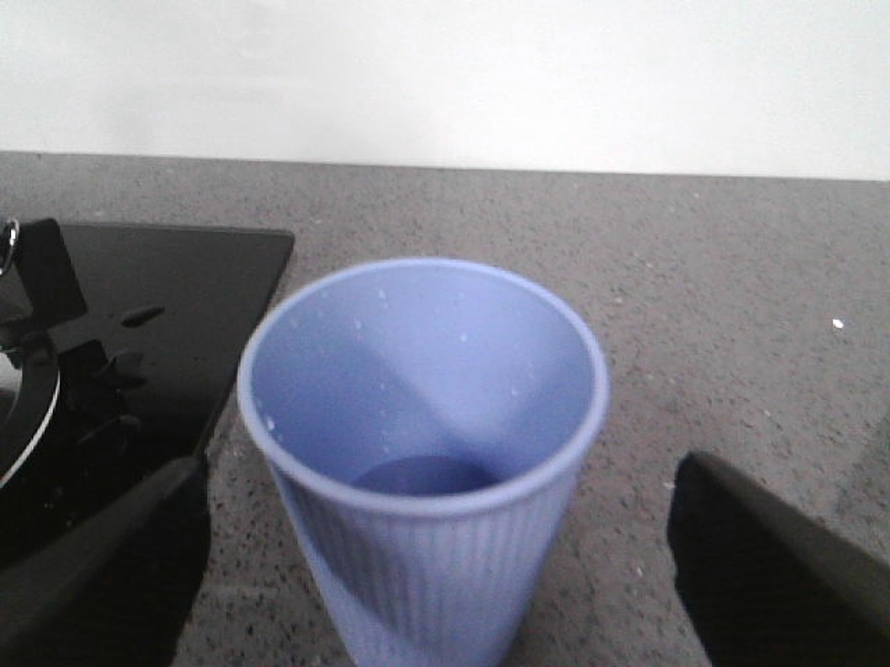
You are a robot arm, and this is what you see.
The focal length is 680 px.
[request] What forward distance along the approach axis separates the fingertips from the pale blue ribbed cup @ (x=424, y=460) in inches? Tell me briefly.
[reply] Around 3.5in to go.
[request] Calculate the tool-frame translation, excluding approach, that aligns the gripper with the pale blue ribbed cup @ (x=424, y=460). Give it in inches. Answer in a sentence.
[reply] Shift 0.3in to the left and 1.9in down.
